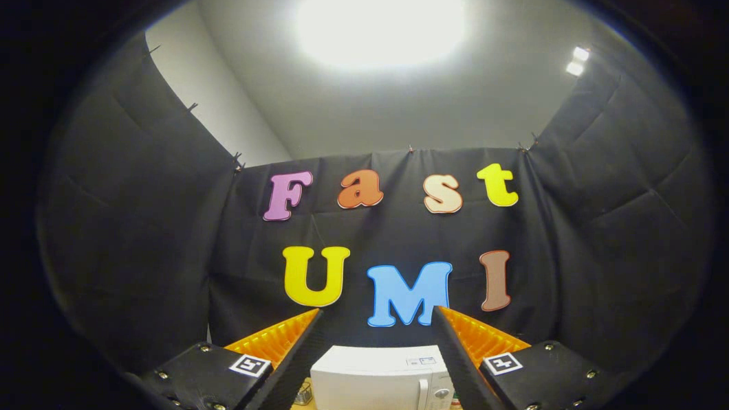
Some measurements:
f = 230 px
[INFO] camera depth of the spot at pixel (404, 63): 174.0 centimeters.
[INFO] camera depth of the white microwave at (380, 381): 40.0 centimeters.
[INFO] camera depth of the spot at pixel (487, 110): 206.8 centimeters.
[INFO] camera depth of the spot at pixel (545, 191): 86.5 centimeters.
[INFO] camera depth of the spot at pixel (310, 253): 94.6 centimeters.
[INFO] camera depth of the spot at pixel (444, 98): 205.4 centimeters.
